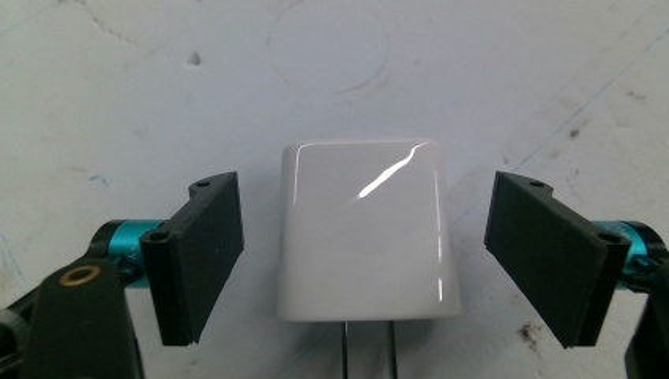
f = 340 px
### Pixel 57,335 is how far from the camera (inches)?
1.9

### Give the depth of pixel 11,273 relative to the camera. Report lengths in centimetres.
11.3

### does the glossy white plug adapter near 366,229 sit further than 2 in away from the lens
Yes

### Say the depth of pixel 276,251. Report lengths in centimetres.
11.5

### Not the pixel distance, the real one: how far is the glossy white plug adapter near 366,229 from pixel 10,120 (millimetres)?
143

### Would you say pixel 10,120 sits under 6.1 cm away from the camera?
No

